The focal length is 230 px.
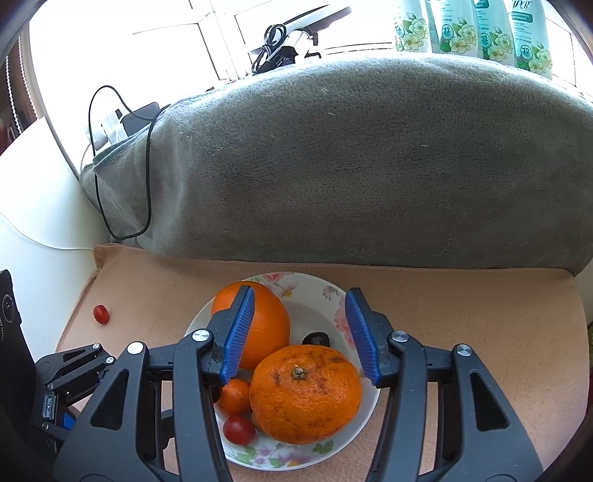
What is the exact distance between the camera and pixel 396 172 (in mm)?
126

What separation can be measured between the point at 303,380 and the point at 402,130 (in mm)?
147

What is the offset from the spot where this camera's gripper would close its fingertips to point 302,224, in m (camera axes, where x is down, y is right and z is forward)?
(-0.044, 0.003, 0.053)

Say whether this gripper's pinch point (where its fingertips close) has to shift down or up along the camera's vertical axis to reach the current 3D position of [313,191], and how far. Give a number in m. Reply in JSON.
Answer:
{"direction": "up", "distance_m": 0.065}

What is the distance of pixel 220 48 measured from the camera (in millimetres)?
656

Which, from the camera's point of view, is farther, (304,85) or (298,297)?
(298,297)

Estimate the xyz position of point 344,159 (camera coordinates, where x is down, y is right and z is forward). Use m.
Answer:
(-0.045, 0.028, 0.131)

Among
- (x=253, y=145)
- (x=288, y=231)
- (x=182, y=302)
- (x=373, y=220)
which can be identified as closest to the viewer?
(x=253, y=145)

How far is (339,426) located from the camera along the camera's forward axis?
0.091 metres

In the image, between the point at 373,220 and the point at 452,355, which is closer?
the point at 452,355

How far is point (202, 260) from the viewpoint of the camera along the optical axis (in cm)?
29.1

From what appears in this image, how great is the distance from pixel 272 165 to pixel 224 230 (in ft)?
0.288

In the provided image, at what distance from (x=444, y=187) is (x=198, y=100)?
0.192 meters

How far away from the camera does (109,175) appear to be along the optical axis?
20.6 cm

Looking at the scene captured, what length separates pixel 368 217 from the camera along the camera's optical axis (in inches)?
6.28

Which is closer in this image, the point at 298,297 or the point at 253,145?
the point at 253,145

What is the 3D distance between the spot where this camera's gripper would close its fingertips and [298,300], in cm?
7.5

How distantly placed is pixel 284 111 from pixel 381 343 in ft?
0.413

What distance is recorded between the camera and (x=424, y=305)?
17.2 cm

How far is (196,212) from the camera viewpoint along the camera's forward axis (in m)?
0.193

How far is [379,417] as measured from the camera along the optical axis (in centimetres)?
12.3

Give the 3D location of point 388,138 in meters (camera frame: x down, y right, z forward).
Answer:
(-0.054, 0.050, 0.112)

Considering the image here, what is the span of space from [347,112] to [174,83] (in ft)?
2.683

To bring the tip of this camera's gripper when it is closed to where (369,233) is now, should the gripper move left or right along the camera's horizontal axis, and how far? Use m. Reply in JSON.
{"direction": "right", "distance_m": 0.055}

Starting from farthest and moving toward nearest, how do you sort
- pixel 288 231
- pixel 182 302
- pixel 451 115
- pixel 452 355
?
pixel 182 302
pixel 288 231
pixel 451 115
pixel 452 355

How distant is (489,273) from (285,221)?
0.661 feet

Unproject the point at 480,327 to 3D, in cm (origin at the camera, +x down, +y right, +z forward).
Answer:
(8.0, 15.7, 13.8)
